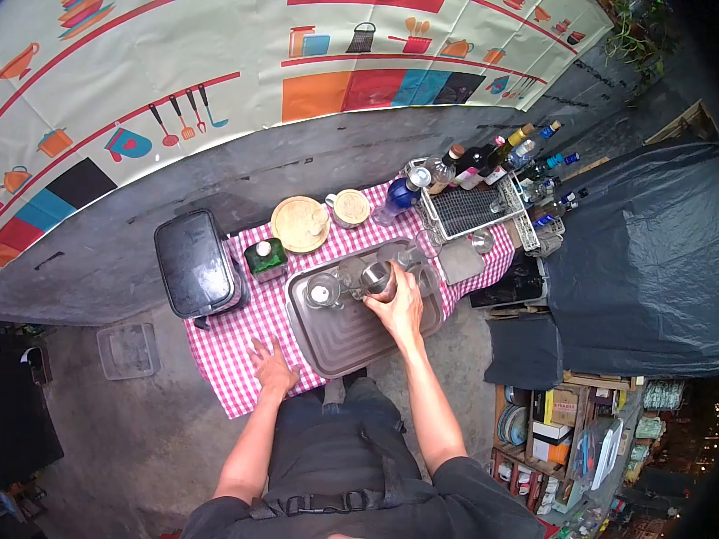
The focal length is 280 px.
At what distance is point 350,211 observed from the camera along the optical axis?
0.731 meters

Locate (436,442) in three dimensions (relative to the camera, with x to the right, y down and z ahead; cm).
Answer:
(14.1, 29.8, 40.1)

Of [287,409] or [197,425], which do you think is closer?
[287,409]

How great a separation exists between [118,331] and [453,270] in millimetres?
1705

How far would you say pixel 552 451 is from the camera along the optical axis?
1035 millimetres

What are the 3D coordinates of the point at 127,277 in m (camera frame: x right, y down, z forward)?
(-0.771, 0.027, 0.684)

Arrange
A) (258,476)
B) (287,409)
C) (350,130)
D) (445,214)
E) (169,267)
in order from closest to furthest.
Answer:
(258,476), (169,267), (350,130), (287,409), (445,214)

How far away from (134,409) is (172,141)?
1.532 metres

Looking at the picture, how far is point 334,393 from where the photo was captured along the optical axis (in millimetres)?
1347

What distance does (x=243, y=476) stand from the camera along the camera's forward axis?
34.2 centimetres

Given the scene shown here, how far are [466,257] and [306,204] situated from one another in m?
0.503

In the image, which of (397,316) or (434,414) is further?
(397,316)

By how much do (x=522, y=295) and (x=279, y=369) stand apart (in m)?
1.222

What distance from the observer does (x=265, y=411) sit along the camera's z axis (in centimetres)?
48.3

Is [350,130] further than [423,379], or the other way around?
[350,130]

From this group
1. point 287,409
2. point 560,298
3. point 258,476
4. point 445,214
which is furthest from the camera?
point 560,298

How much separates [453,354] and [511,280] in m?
0.601

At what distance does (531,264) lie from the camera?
1.142 metres

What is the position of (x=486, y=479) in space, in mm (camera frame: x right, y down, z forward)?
(181, 282, 267)

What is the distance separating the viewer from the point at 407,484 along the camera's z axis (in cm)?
25.8

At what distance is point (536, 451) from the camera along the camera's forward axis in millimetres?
1144

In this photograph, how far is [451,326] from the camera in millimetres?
1576

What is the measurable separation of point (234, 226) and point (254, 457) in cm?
59.2
